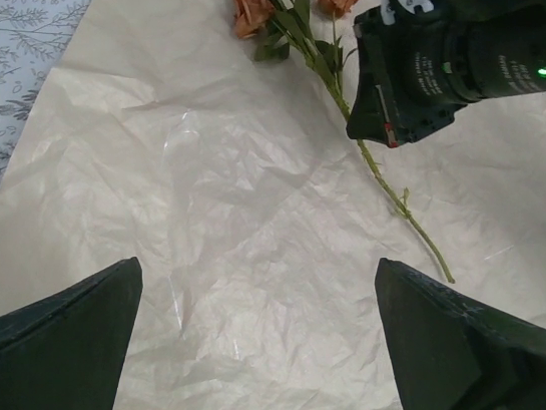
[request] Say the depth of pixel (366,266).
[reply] The depth is 39.6cm.
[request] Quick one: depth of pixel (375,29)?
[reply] About 29.4cm.
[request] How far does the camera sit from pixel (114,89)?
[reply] 36.4cm from the camera.
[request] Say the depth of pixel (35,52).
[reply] Close to 37.5cm.
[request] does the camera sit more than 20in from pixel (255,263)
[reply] no
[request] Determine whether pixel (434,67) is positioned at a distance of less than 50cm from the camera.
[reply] yes
